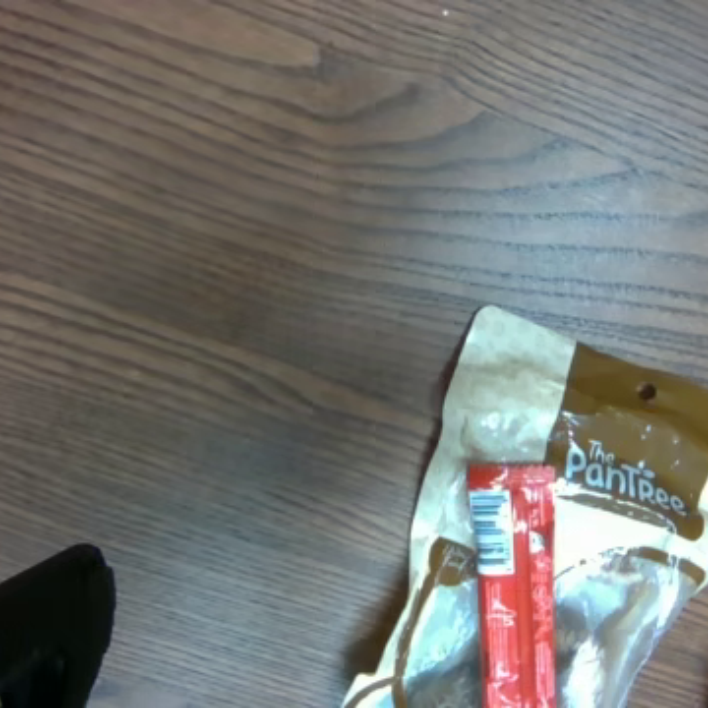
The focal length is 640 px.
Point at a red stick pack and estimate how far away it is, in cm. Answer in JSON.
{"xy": [510, 488], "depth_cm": 24.4}
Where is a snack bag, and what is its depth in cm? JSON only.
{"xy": [667, 459], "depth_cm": 25.7}
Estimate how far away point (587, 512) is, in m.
0.25
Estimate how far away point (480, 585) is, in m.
0.25
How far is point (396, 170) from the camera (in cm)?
25.2
